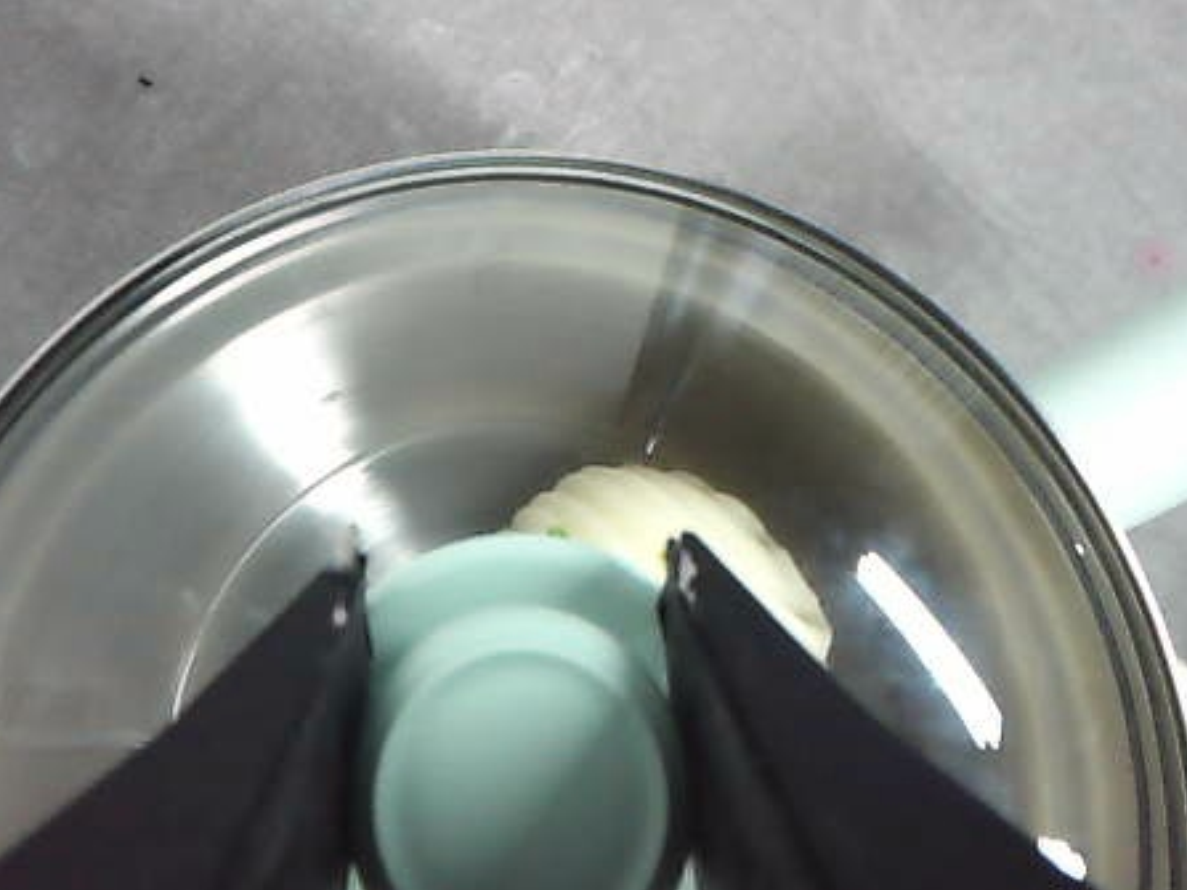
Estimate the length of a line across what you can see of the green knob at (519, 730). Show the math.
Real span ≈ 2.6 cm
Endpoints: (365, 730), (673, 730)
Apparent span = 673 − 365 = 308 px
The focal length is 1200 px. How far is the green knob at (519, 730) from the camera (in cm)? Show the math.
Distance = focal length × real span ÷ apparent span = 1200 × 2.6 ÷ 308 = 10.1 cm
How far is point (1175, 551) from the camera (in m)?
0.30
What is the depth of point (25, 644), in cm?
15.3
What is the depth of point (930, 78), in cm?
33.2
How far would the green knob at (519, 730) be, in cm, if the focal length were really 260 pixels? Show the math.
Distance = focal length × real span ÷ apparent span = 260 × 2.6 ÷ 308 = 2.2 cm
